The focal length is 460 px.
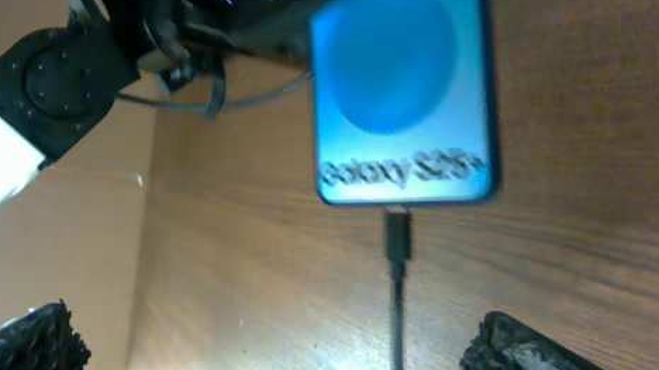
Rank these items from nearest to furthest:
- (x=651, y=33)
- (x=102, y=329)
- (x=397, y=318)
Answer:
(x=651, y=33) < (x=397, y=318) < (x=102, y=329)

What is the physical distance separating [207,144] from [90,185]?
12.80 inches

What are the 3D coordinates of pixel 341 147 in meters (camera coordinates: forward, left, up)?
(0.188, -0.004, 0.016)

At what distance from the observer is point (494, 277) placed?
269mm

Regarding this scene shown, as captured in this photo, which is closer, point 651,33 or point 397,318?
point 651,33

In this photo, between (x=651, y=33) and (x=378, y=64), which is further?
(x=651, y=33)

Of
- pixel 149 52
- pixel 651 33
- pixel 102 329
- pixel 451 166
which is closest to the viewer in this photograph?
pixel 451 166

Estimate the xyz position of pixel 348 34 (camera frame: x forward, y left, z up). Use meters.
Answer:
(0.185, -0.007, 0.061)

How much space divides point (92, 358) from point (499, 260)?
0.86 meters

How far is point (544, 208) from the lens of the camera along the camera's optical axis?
249 mm

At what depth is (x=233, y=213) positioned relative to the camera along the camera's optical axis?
1.826 feet

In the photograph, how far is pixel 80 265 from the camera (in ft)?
2.69

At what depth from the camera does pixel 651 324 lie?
21.0 centimetres

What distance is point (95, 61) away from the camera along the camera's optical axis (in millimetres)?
227

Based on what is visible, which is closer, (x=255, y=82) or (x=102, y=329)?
(x=255, y=82)

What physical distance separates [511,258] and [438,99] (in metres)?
0.14

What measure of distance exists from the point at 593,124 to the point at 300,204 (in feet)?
0.85

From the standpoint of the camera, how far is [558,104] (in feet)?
0.81

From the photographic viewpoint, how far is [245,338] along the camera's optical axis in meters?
0.50

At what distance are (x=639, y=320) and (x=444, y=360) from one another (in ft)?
0.37

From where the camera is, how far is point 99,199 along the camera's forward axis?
825mm

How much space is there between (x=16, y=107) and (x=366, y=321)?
26.9 cm

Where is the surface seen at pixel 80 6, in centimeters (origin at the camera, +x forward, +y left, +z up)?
(21.9, 12.8, 9.2)
